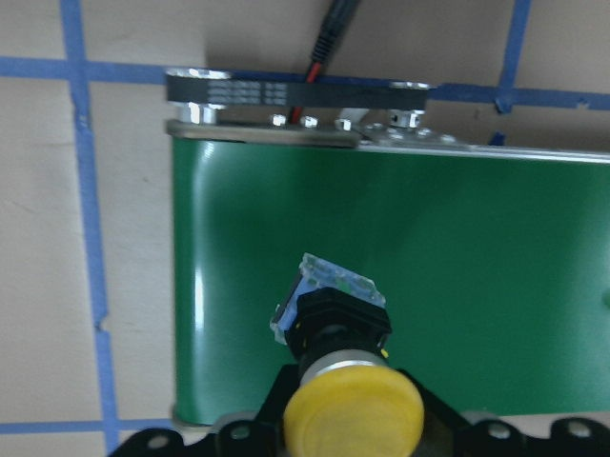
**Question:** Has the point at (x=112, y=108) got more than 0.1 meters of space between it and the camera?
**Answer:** yes

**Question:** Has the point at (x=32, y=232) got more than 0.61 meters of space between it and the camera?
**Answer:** no

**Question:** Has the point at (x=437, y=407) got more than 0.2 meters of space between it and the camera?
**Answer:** no

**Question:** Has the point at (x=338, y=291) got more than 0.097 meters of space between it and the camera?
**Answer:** yes

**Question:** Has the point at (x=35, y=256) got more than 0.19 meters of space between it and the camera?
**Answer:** yes

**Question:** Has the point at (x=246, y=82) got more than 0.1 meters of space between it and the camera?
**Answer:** yes

